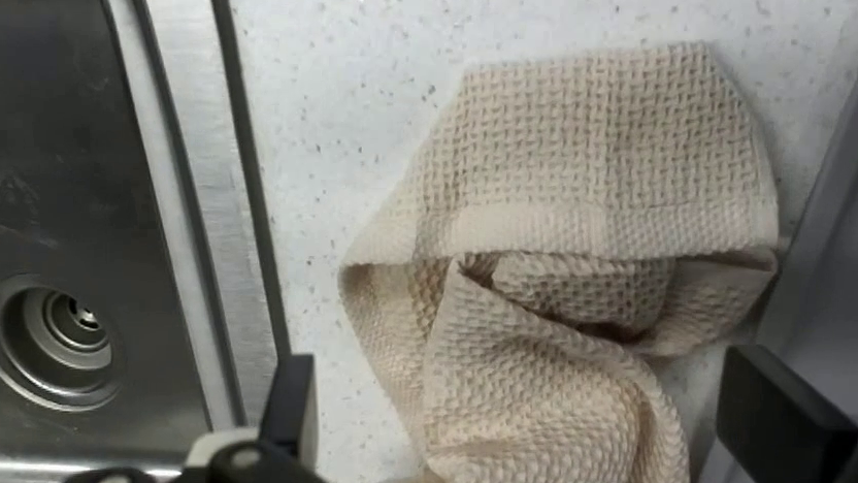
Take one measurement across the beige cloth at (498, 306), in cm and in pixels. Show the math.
Physical span ≈ 16.4 cm
Edges: (351, 320), (767, 281)
Apparent span = √((767 - 351)² + (320 - 281)²) = 418 px
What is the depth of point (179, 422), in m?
0.560
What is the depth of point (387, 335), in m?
0.331
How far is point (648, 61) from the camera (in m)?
0.252
